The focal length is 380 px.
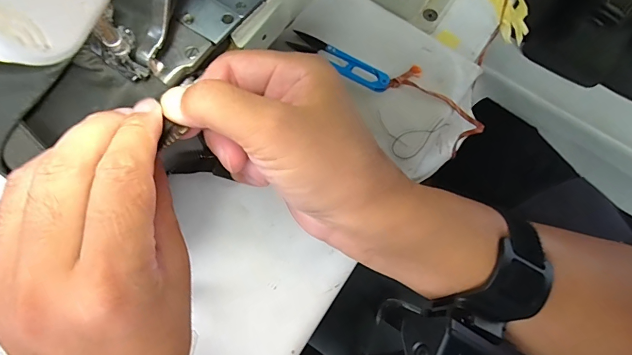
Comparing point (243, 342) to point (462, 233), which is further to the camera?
point (243, 342)

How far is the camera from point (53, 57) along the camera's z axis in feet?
0.27

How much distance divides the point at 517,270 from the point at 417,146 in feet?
0.49

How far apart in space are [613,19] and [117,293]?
0.60 metres

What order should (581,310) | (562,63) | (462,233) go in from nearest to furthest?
(462,233)
(581,310)
(562,63)

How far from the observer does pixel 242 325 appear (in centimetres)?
29.0

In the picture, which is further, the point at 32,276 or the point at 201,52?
the point at 201,52

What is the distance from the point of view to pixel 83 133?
0.16m

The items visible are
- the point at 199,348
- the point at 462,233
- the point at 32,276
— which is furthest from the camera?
the point at 199,348

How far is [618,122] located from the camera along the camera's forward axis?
58.7 cm

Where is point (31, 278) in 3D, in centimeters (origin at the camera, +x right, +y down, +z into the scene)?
(-9.7, 3.4, 12.8)

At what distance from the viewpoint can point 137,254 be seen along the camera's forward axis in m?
0.14

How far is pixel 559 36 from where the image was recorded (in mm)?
556

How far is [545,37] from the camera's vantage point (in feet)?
1.89

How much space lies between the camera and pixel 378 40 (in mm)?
357

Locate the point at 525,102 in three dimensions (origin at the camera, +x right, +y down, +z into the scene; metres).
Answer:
(0.347, -0.124, 0.625)

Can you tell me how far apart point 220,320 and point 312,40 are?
259mm

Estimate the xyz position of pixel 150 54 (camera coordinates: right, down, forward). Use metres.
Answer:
(-0.079, -0.059, 0.181)

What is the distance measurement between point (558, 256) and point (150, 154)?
0.738 feet

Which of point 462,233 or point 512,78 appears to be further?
point 512,78

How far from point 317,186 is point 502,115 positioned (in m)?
0.47

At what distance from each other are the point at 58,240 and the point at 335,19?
0.31 m

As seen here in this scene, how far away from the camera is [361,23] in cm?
36.3
